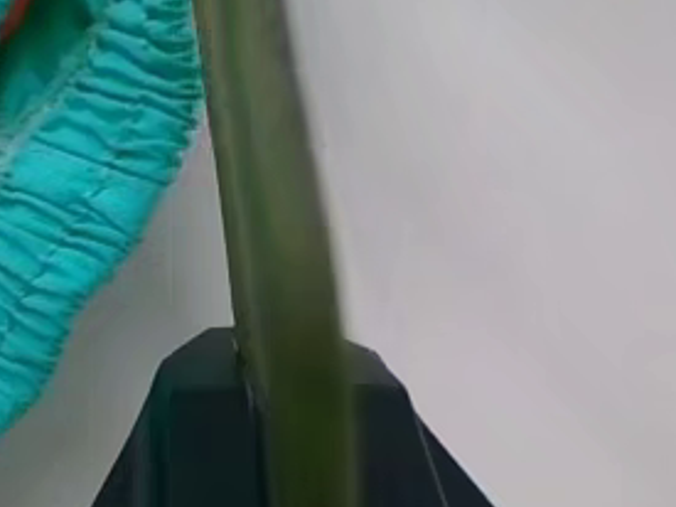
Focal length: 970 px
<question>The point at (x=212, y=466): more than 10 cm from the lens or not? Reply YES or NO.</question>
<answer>NO</answer>
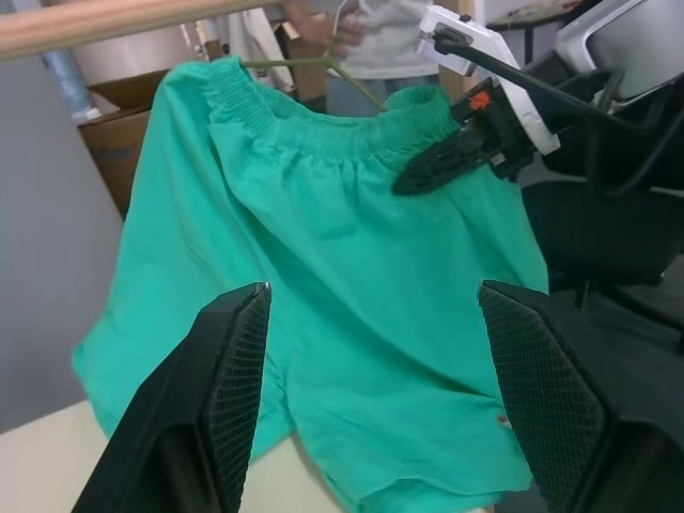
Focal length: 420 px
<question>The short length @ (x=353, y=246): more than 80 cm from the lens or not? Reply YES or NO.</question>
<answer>NO</answer>
